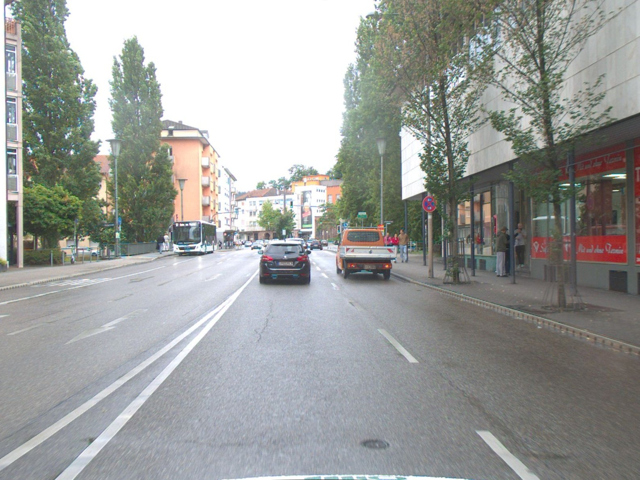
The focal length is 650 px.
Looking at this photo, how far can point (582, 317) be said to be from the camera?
473 inches

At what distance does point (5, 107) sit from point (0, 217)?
18.7ft

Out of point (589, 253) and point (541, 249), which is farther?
point (541, 249)

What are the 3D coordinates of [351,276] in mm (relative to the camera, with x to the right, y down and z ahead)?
(1202, 1318, 24641)

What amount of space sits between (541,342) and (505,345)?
670mm

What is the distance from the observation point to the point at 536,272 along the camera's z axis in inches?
889

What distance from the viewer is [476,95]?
20134mm

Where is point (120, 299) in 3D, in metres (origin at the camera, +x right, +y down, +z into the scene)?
(-5.71, 1.63, 18.52)

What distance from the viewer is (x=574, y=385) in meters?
7.05

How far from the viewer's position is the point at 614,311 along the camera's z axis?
12613 millimetres

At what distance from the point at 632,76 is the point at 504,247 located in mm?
11338

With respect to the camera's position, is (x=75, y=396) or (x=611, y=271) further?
(x=611, y=271)

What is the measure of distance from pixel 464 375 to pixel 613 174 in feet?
44.4

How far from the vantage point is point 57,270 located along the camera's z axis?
3694 centimetres

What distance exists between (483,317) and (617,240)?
6.04 m

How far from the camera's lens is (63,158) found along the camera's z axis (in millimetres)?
55822

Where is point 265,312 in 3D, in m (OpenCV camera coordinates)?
(-1.17, 1.48, 13.85)

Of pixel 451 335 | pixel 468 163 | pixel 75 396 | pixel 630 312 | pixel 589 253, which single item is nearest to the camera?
pixel 75 396

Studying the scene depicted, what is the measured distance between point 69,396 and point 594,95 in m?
11.7

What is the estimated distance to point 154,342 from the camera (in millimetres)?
10063

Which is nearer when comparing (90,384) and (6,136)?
(90,384)

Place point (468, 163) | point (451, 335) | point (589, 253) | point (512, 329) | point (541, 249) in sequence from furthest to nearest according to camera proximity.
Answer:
point (468, 163)
point (541, 249)
point (589, 253)
point (512, 329)
point (451, 335)

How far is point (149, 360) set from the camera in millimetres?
8428
